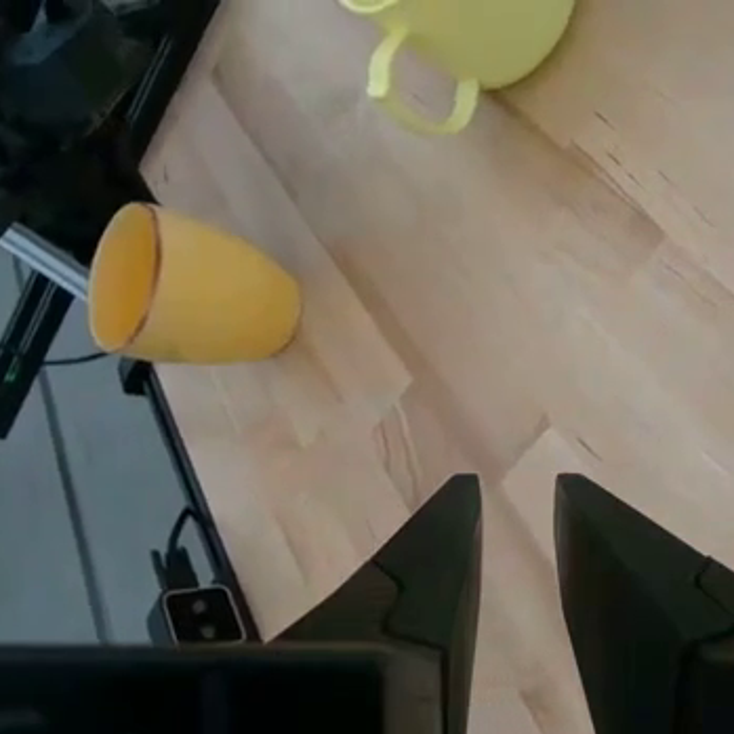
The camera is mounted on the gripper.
Input: What does the orange cup measure across (inches)? Just the number.
Output: 3.2
Input: How long do you think the orange cup is (inches)? Just the number.
Output: 5.0
Input: I want the one farther from the camera, the orange cup or the yellow-green mug at pixel x=488, y=41.
Output: orange cup
